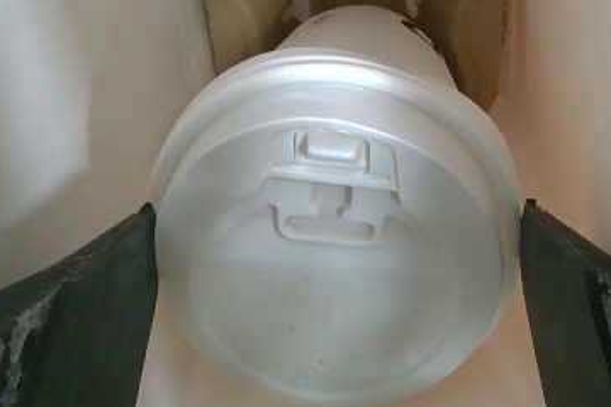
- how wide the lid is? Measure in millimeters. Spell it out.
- eighty millimetres
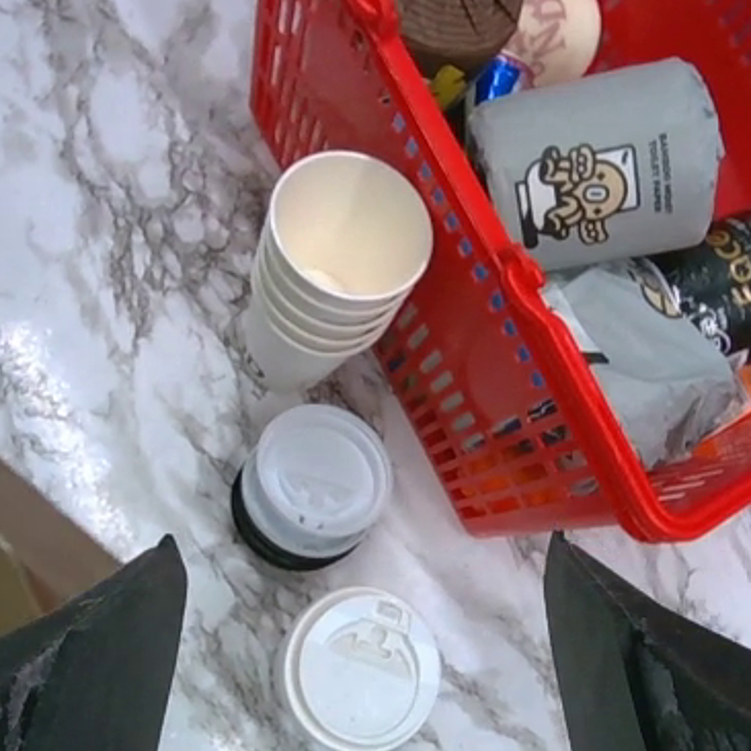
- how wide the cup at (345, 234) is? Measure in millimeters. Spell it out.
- eighty-seven millimetres
